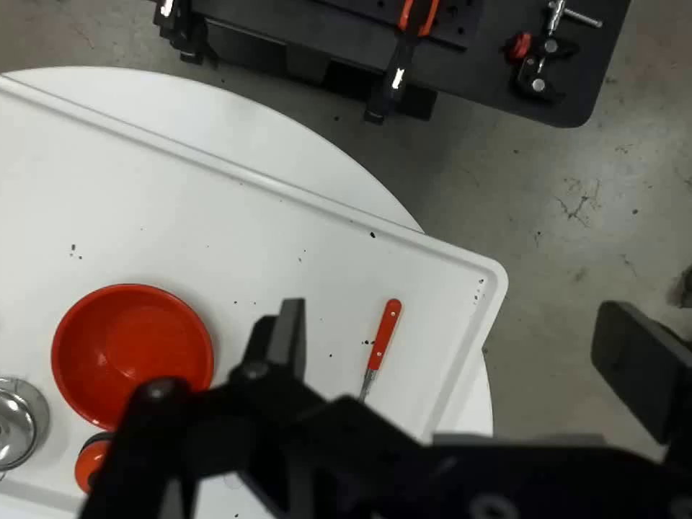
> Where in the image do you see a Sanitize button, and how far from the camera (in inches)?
I don't see a Sanitize button.
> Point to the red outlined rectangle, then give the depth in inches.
I can't spot any red outlined rectangle.
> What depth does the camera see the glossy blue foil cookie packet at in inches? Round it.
I don't see a glossy blue foil cookie packet.
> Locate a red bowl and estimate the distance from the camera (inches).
(125, 338), 23 in
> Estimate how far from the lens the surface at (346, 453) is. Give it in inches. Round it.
Its depth is about 3 in.
